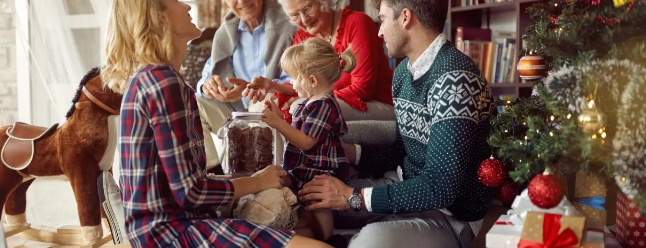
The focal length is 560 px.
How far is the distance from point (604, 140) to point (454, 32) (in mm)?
2378

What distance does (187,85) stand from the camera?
1.38 m

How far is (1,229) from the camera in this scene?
183 centimetres

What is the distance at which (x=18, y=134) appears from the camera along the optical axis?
207cm

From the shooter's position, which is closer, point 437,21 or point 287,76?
point 437,21

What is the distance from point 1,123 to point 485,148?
213 centimetres

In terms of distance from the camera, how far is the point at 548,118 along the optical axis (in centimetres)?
138

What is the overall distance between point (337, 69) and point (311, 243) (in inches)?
26.9

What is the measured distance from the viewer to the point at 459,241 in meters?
1.66

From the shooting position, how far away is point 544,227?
1192 mm

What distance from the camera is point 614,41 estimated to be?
1241 millimetres

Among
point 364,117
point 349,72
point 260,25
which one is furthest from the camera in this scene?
point 260,25

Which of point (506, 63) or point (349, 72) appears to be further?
point (506, 63)

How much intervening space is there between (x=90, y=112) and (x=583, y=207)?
66.5 inches

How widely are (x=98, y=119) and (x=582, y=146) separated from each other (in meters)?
1.60

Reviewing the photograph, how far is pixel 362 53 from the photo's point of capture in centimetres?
244

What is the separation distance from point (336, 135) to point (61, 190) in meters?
2.05

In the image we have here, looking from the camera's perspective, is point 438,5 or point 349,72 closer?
point 438,5

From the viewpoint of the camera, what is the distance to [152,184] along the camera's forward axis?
1.33 m

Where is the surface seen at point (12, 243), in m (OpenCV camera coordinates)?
(-1.33, 0.51, 2.39)

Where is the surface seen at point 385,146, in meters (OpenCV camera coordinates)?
(0.23, 0.08, 2.03)

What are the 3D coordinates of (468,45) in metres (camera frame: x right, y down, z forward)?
(0.87, -0.46, 3.32)

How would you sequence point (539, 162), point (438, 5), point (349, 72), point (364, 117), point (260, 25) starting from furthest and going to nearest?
point (260, 25) > point (364, 117) > point (349, 72) > point (438, 5) > point (539, 162)
